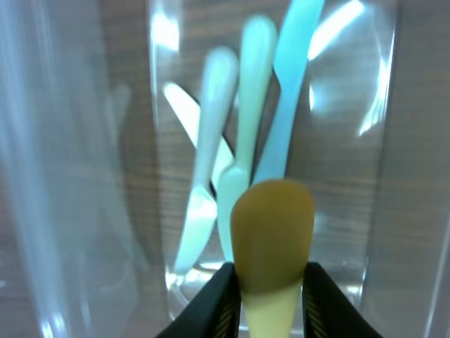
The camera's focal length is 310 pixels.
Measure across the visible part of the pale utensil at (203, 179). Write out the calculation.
Real size ≈ 16.8 cm
Edges: (191, 266), (224, 47)
Size in pixels = √((224 - 191)² + (266 - 47)²) = 221 px
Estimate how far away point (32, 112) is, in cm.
22.5
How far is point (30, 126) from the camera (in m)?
0.228
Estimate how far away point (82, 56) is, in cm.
21.1
